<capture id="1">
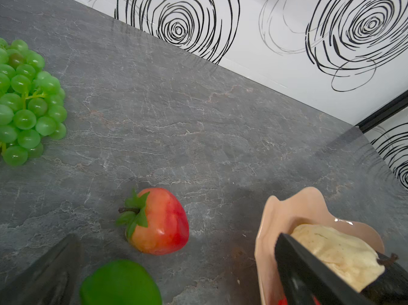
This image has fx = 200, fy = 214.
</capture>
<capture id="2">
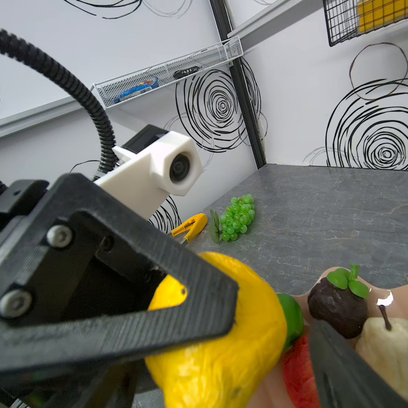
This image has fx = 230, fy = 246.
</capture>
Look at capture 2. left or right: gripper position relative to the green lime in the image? Left
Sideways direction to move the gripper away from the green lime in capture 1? Right
